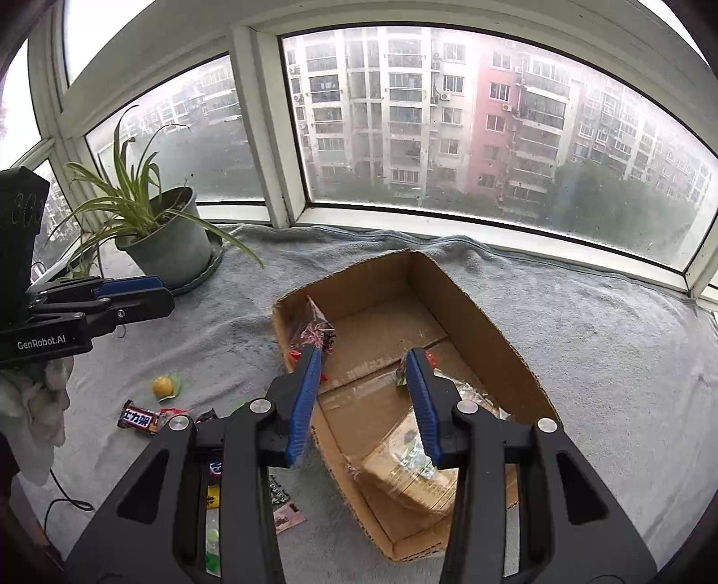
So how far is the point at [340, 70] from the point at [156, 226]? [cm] 32.9 cm
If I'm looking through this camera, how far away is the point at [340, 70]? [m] 0.275 m
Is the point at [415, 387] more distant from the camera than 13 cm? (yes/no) No
